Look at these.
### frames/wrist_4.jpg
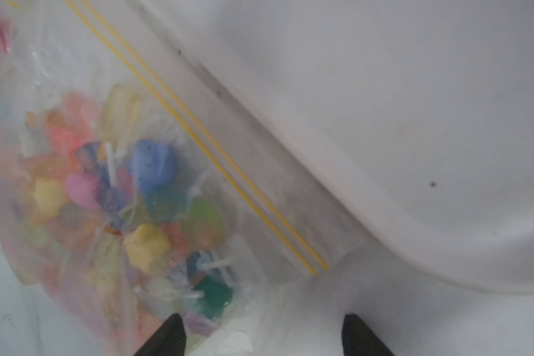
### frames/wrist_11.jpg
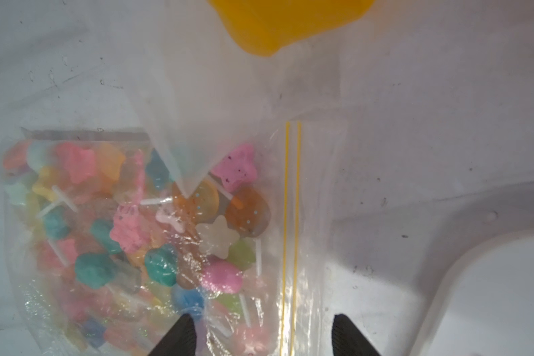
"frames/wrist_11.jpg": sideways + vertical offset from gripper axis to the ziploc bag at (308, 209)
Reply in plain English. The offset is 0.8 inches right and 1.2 inches up.
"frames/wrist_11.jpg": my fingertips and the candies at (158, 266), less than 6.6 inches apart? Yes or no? yes
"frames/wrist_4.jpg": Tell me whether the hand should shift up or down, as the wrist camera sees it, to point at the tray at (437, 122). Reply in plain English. Looks like up.
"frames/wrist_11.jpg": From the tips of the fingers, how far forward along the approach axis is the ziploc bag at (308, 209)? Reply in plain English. I'd say 1.5 inches.
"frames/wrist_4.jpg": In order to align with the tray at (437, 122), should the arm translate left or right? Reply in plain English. It's right for the tray at (437, 122).
